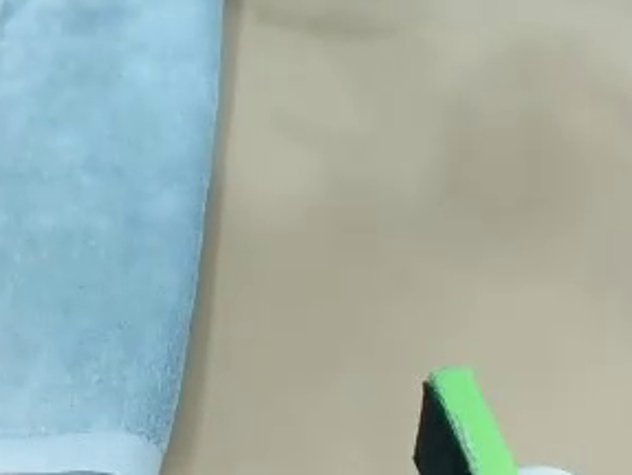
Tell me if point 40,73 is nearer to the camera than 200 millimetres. no
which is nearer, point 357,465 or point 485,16 point 357,465
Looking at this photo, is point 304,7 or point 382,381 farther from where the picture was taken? point 304,7
